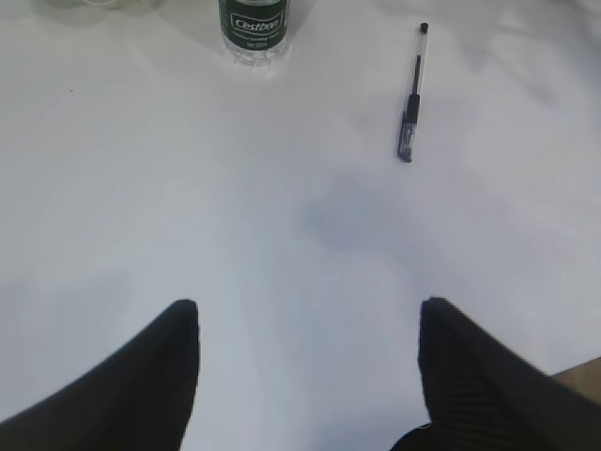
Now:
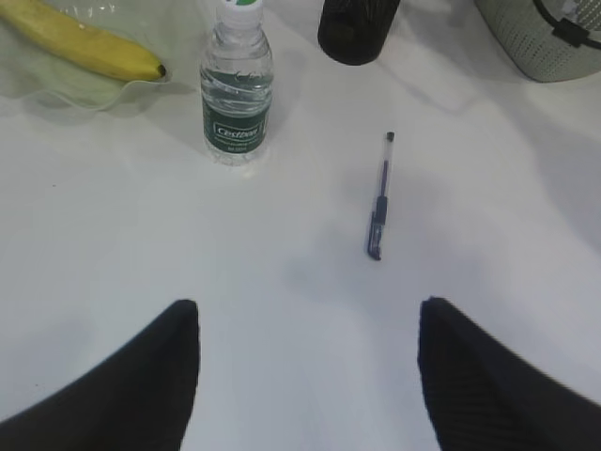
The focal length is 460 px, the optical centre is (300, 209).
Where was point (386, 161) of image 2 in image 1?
[418, 55]
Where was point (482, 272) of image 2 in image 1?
[518, 173]
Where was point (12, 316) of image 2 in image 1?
[43, 219]
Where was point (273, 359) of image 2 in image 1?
[301, 260]
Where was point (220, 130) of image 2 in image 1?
[237, 22]
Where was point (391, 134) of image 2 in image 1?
[424, 26]
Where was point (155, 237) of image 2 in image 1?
[177, 141]
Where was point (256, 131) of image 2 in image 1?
[277, 22]
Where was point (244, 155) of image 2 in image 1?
[264, 52]
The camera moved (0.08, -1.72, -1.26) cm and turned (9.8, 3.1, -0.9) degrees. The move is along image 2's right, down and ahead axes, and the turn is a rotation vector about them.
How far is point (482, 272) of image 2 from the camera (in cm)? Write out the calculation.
Same point in image 1: (518, 173)
Lens distortion: small
With the camera's turn undone = (518, 173) rotated by (-9.8, -3.1, 0.9) degrees = (489, 255)
Shift in y = 255 − 272 = -17 px
Pixels from centre = 255 − 209 = 46 px
Depth = (focal length × move down − pixels from centre × move ahead) / shift = (460 × (-1.72) − 46 × (-1.26)) / (-17) = (-791.2 − (-57.96)) / (-17) = -733.24 / (-17) = 43.1 cm
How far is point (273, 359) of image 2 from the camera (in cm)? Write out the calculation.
Same point in image 1: (301, 260)
Lens distortion: small
With the camera's turn undone = (301, 260) rotated by (-9.8, -3.1, 0.9) degrees = (274, 342)
Shift in y = 342 − 359 = -17 px
Pixels from centre = 342 − 209 = 133 px
Depth = (focal length × move down − pixels from centre × move ahead) / shift = (460 × (-1.72) − 133 × (-1.26)) / (-17) = (-791.2 − (-167.58)) / (-17) = -623.62 / (-17) = 36.7 cm
